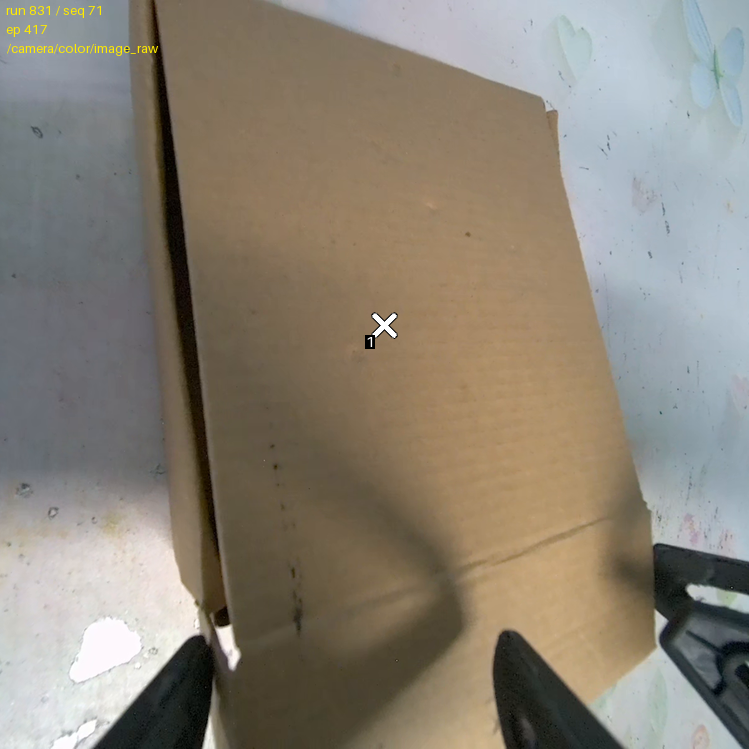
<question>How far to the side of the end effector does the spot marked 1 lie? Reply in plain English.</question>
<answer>The left-right offset of the spot marked 1 with respect to the end effector is 10mm to the right.</answer>
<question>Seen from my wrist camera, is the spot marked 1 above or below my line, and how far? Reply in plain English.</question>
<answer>To line the gripper up with the spot marked 1 in its own frame, it must move 57mm up.</answer>
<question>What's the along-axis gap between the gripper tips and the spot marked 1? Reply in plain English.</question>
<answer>Along the gripper's pointing direction, the spot marked 1 lies ahead of the fingertips by 43mm.</answer>
